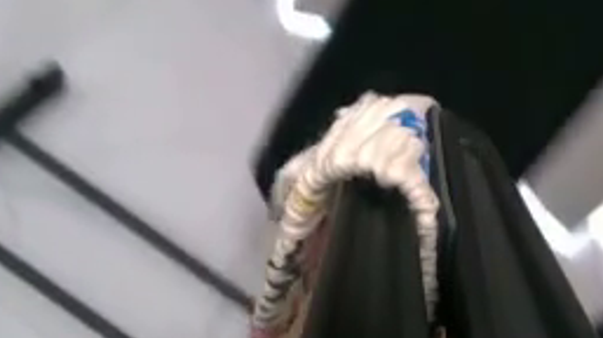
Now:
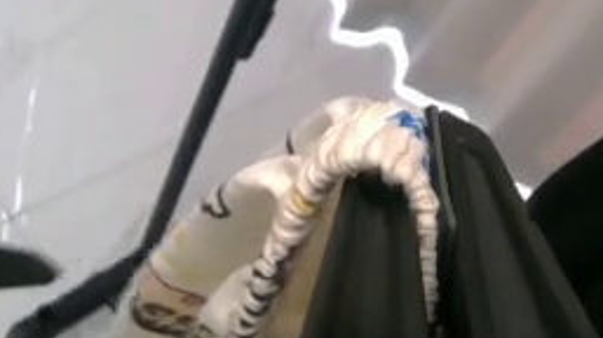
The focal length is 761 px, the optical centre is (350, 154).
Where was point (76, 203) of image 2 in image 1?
out of view
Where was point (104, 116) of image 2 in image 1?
out of view
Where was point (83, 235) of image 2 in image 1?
out of view
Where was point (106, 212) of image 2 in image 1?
out of view
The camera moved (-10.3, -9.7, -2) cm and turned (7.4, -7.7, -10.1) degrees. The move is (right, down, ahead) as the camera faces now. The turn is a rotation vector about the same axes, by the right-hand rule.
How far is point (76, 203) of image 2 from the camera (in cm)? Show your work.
Same point in image 1: out of view, so can't triangulate
Depth: about 111.5 cm
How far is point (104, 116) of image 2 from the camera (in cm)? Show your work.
Same point in image 1: out of view, so can't triangulate
Depth: about 120.8 cm
